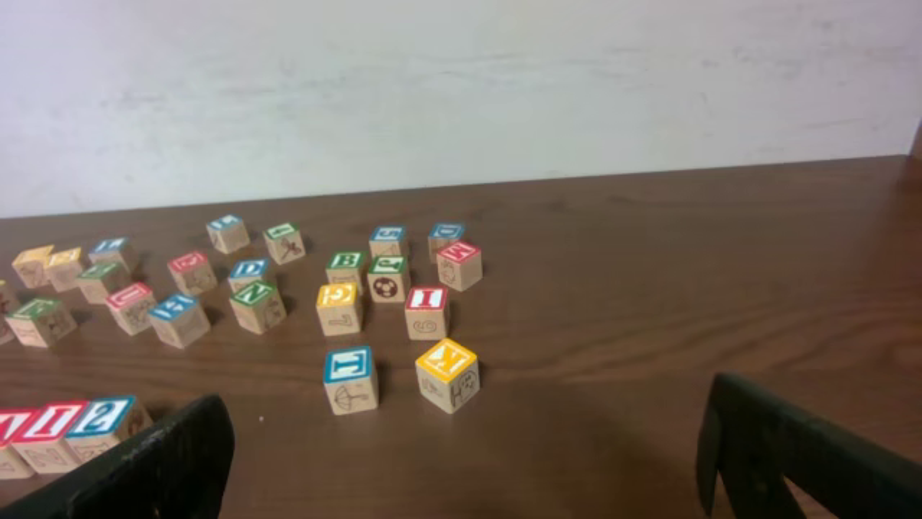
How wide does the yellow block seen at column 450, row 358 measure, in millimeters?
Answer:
~28 mm
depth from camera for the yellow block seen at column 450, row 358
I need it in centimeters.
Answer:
~31 cm
